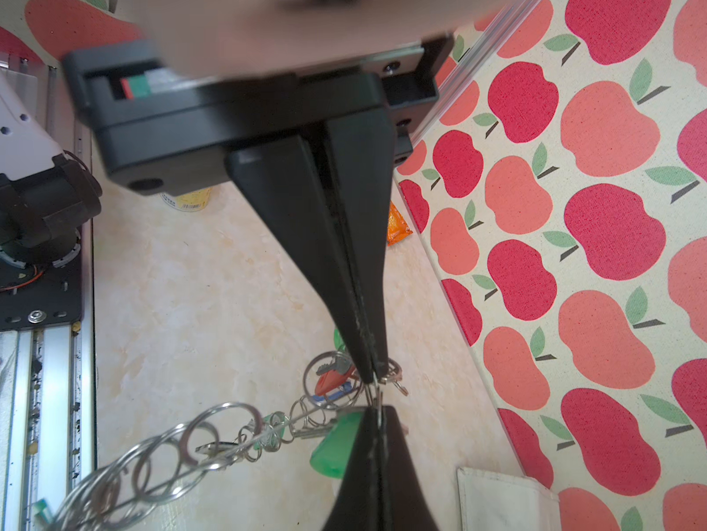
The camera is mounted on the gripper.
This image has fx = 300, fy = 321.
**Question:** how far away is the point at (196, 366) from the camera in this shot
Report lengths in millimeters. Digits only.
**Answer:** 436

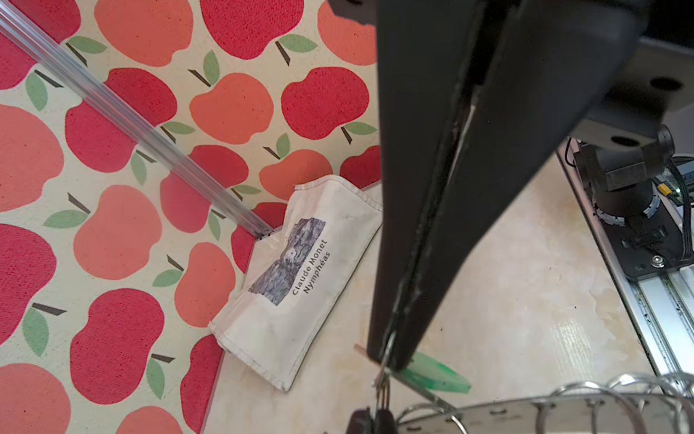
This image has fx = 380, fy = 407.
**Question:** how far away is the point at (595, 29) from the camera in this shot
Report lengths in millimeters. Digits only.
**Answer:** 60

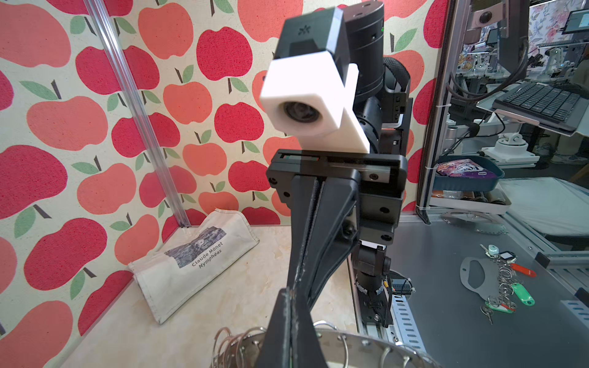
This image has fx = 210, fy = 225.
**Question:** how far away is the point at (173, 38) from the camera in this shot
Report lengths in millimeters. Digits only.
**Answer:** 663

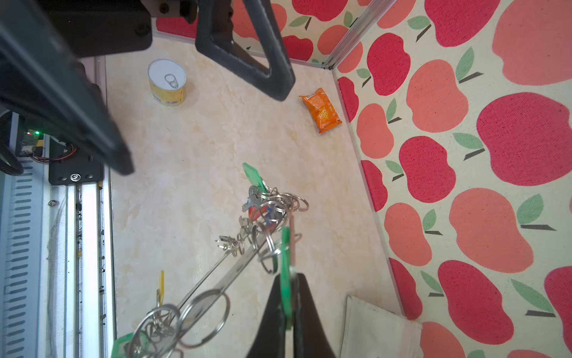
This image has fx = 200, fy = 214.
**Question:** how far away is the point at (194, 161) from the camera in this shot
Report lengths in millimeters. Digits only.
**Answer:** 479

